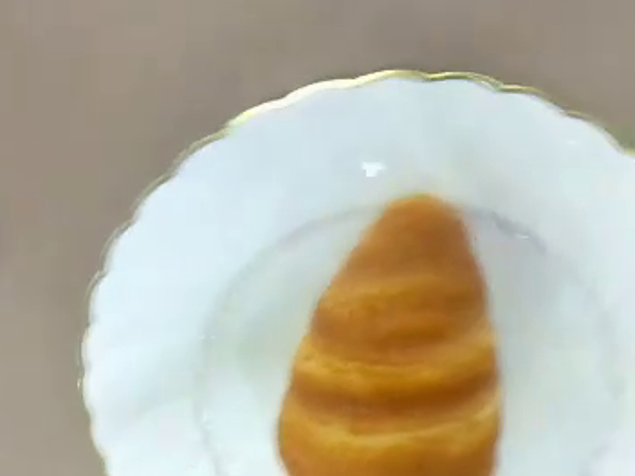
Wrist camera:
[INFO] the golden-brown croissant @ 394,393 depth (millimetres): 167
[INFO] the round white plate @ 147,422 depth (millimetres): 215
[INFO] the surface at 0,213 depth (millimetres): 211
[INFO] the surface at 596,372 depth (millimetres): 192
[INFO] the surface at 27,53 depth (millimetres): 192
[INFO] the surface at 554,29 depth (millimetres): 171
